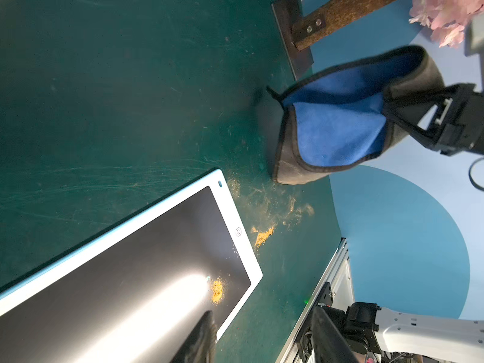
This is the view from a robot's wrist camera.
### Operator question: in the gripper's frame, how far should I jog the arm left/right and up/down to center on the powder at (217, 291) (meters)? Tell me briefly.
You'd move 0.064 m to the left and 0.146 m down.

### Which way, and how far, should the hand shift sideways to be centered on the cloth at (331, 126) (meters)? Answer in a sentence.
The left/right displacement of the cloth at (331, 126) relative to the tool tip is 0.096 m to the right.

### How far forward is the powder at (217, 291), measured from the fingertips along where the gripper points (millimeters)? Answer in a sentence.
Projected onto the approach axis, the distance from the fingertips to the powder at (217, 291) comes to 127 mm.

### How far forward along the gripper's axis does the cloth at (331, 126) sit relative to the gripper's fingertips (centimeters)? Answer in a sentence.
The gripper's remaining advance to be level with the cloth at (331, 126) is 23.5 cm.

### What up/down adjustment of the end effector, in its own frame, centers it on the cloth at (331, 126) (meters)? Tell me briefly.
It's 0.037 m up in the gripper's frame.

